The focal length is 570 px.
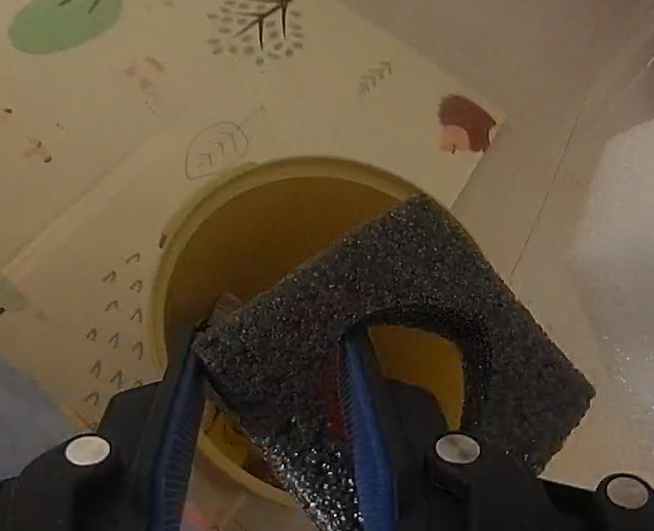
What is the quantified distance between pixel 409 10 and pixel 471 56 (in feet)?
0.506

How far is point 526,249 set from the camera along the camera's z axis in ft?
2.821

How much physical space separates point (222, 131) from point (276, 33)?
0.248 m

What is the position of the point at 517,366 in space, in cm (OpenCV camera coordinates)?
(4.2, 2.3, 12.1)

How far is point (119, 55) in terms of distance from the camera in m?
0.796

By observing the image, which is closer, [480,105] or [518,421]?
[518,421]

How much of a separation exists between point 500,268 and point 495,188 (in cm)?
14.7

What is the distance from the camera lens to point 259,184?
0.453 meters

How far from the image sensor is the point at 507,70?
1060 mm

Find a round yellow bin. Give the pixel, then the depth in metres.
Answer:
(271, 186), 0.463 metres

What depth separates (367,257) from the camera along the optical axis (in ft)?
0.417

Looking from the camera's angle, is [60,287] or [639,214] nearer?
[639,214]

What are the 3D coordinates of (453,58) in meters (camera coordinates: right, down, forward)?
(0.247, -0.388, 1.023)

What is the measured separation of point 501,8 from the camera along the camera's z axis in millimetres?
1167

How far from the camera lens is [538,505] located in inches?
2.76

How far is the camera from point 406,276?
126mm

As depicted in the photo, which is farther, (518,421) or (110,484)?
(518,421)

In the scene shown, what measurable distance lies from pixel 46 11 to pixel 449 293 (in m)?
0.925
